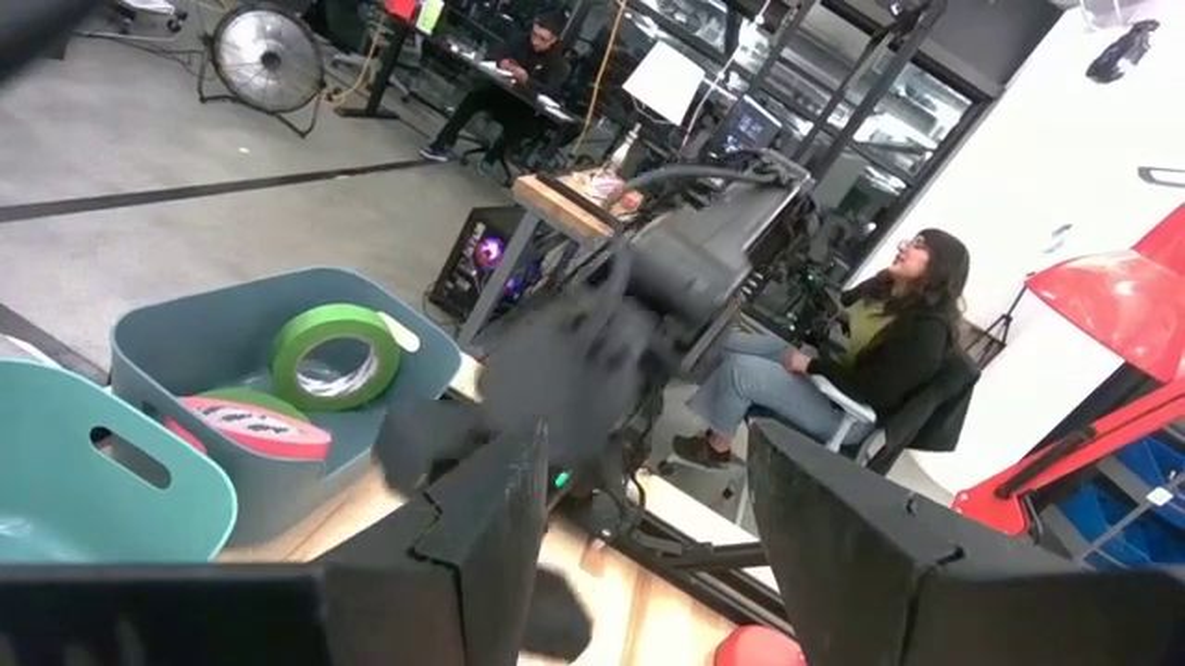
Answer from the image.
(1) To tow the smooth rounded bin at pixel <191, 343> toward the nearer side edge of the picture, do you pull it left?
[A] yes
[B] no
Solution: A
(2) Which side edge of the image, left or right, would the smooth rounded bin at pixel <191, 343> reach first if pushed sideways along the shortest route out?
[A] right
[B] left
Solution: B
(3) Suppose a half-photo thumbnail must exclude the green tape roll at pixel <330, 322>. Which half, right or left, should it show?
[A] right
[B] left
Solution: A
